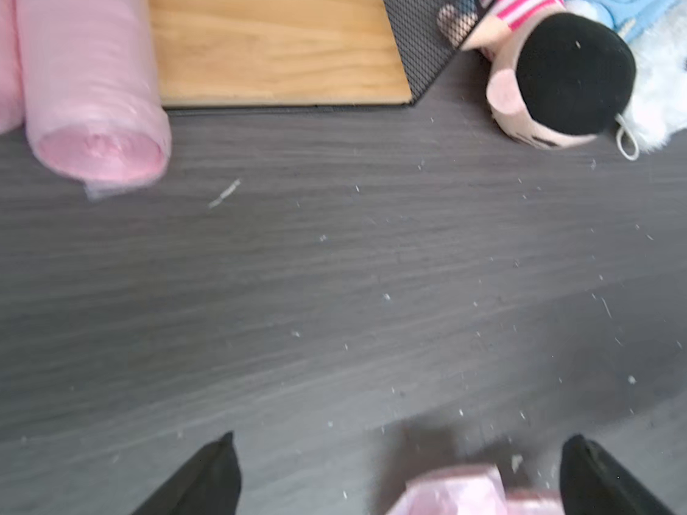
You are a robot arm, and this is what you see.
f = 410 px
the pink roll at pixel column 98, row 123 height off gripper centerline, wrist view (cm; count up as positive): 5.2
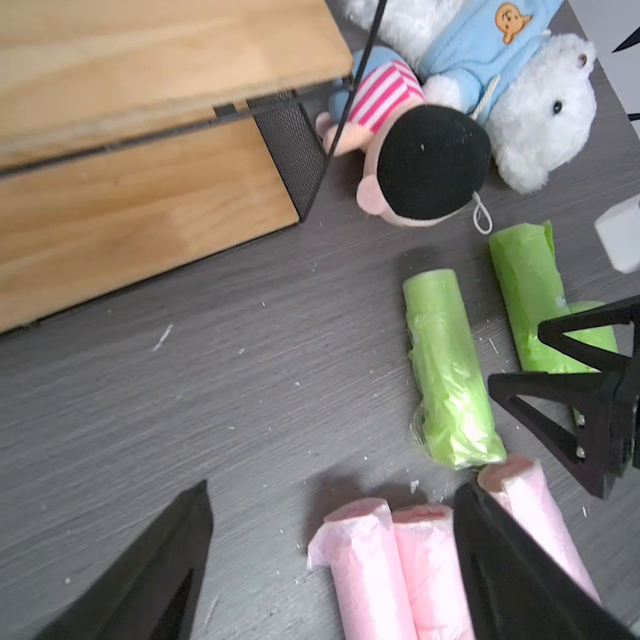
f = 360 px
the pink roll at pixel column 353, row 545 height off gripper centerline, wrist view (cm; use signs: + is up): -15.9
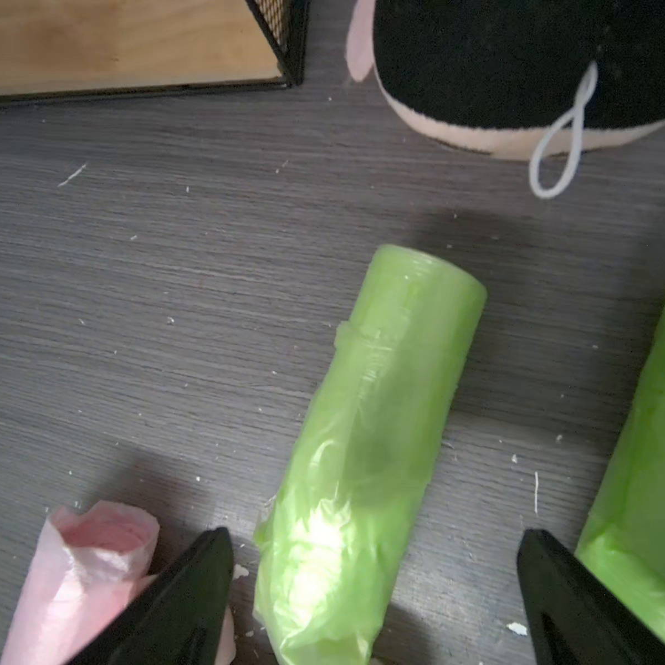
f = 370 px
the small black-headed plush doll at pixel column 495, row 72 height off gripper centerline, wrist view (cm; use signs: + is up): 10.3
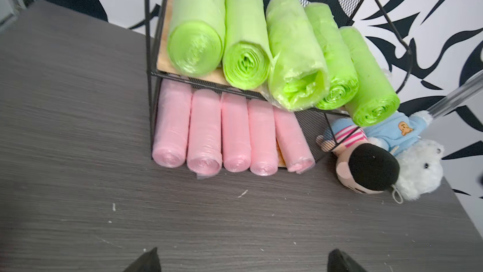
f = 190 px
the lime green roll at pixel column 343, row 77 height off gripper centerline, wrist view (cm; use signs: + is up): 6.4
